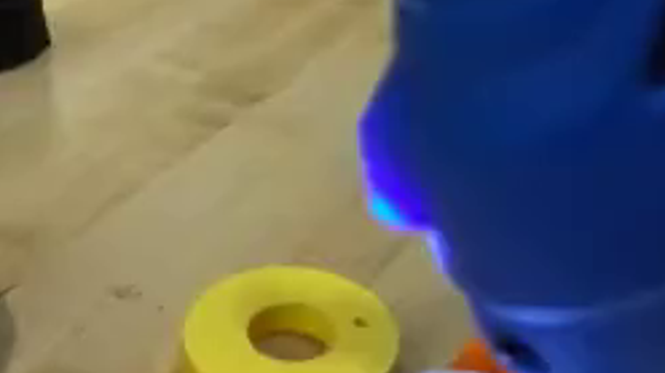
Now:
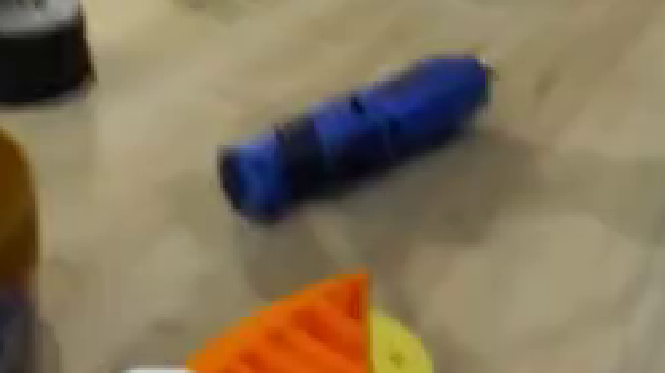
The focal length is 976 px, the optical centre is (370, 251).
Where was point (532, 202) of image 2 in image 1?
hidden
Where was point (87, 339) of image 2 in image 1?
[41, 305]
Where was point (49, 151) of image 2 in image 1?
[2, 118]
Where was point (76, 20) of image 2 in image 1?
out of view
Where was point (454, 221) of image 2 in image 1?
hidden
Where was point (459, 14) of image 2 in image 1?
out of view
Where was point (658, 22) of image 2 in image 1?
out of view
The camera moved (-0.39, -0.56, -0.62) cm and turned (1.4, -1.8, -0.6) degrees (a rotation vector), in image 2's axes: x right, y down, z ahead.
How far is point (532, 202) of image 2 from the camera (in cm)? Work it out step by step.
Same point in image 1: hidden, so can't triangulate
Depth ~ 56.2 cm
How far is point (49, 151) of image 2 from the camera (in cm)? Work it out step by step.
Same point in image 1: (2, 118)
Lens distortion: small
Corrected for the turn = (2, 118) rotated by (-1.4, 1.8, 0.6) degrees = (39, 140)
Disparity in y = 140 - 151 = -11 px
Pixels from centre = 140 - 251 = -111 px
Depth = (focal length * move down - pixels from centre * move ahead) / disparity = (976 * (-0.56) - (-111) * (-0.62)) / (-11) = (-546.56 - 68.82) / (-11) = -615.38 / (-11) = 55.9 cm
